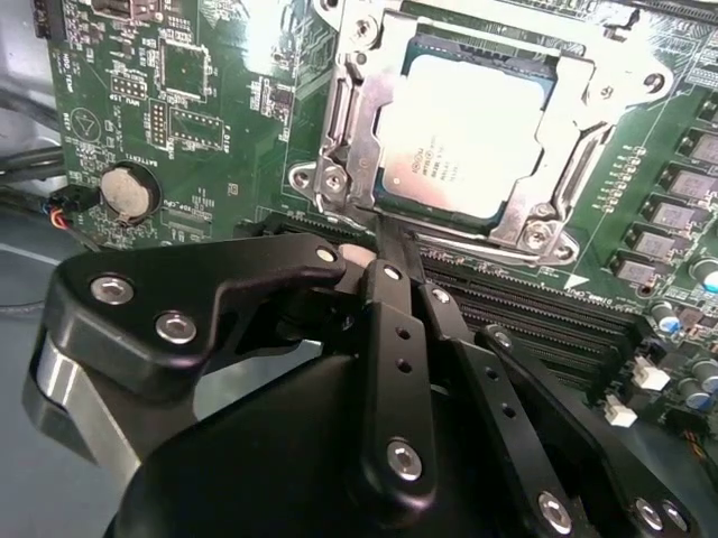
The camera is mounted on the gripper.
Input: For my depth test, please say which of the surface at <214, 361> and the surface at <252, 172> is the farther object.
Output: The more distant is the surface at <252, 172>.
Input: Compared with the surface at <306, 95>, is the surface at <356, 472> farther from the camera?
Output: no
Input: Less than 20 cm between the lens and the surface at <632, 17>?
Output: yes
